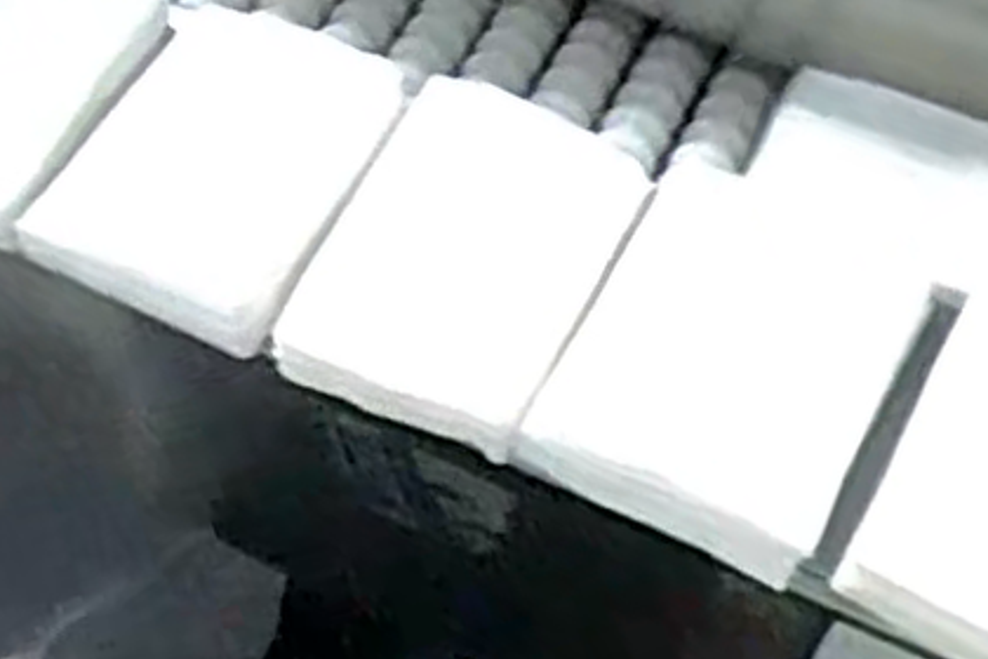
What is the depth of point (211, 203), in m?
0.446
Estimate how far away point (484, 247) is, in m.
0.425
